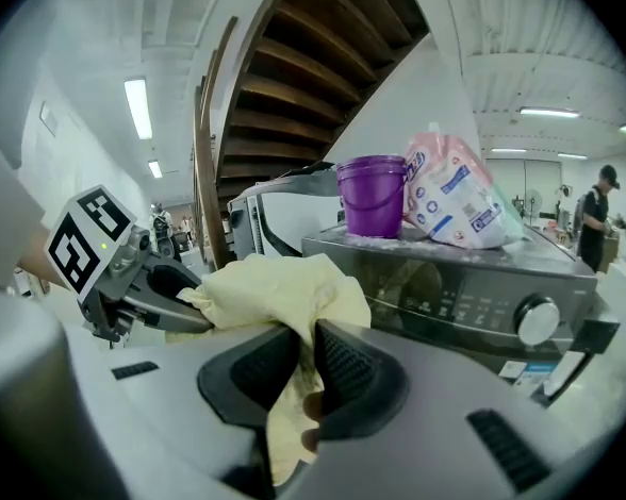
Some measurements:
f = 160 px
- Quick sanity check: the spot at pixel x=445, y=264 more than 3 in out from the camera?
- yep
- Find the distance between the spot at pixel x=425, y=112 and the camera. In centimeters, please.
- ~96.8 cm
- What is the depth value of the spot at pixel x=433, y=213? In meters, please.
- ~0.239 m
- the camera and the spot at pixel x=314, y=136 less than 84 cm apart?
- nope
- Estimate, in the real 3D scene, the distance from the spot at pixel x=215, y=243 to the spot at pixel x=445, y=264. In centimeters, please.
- ~167.1 cm
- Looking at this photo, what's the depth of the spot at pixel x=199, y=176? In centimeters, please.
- ~120.4 cm
